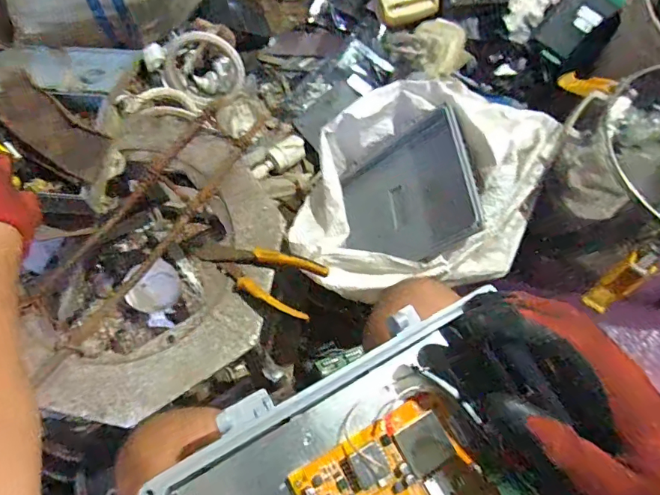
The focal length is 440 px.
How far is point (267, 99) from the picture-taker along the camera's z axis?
103.0 cm

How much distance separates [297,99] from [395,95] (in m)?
0.384

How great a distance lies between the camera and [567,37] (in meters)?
0.923

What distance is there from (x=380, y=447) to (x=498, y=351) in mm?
105

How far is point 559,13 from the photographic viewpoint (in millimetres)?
923

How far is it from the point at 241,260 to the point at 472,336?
294 millimetres

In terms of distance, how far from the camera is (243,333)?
1.667ft

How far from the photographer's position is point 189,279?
2.850 ft

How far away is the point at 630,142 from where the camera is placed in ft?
2.195

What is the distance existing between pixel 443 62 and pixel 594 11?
0.284 m

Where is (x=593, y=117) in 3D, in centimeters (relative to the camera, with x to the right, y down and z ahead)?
(35.2, -17.8, 63.3)

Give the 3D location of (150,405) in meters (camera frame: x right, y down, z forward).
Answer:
(-0.200, 0.174, 0.468)

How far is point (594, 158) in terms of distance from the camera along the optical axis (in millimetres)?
654

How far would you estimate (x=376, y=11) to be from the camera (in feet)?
3.214

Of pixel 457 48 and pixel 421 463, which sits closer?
pixel 421 463

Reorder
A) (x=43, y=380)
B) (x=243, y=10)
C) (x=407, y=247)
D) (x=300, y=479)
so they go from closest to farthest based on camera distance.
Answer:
(x=300, y=479) → (x=43, y=380) → (x=407, y=247) → (x=243, y=10)

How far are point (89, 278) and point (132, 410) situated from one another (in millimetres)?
477

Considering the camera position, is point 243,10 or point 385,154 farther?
point 243,10

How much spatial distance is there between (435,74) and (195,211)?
0.613m

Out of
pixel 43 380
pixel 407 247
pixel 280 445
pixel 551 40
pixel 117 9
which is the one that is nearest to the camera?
pixel 43 380

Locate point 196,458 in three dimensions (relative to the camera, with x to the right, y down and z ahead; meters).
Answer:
(-0.084, 0.131, 0.268)

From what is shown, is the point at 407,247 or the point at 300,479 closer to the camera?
the point at 300,479

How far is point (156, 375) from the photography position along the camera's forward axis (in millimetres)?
481
